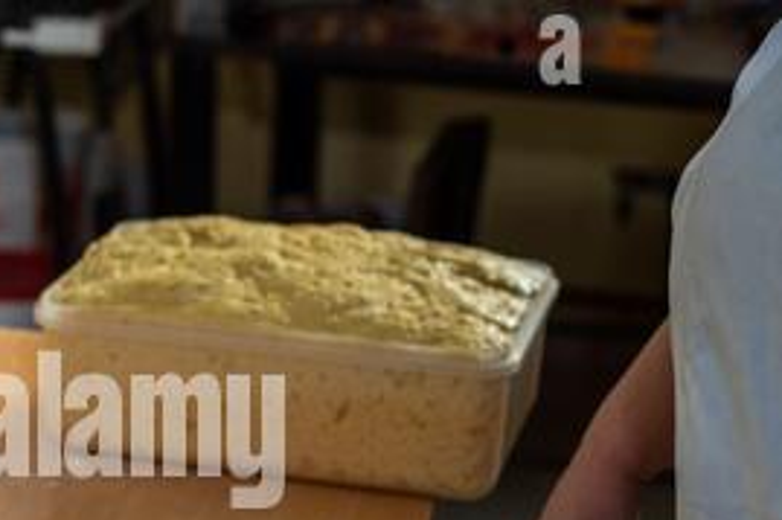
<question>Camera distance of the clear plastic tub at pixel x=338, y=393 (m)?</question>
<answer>2.17 metres</answer>
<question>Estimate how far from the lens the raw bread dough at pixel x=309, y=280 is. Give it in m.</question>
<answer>2.21 metres</answer>
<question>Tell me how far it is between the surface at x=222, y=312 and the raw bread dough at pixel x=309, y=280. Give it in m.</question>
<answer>0.08 metres</answer>
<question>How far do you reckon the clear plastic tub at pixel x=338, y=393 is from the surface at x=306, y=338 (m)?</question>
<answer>0.05 metres</answer>
